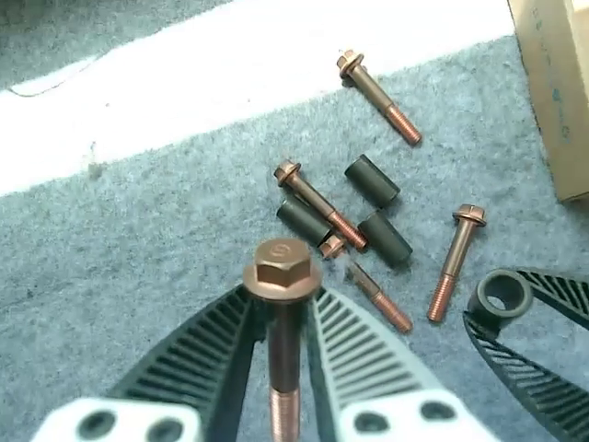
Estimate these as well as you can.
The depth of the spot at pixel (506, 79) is 27.3 centimetres.
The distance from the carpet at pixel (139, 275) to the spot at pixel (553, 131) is 27.5 centimetres.
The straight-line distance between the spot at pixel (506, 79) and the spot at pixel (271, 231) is 18.4 centimetres.
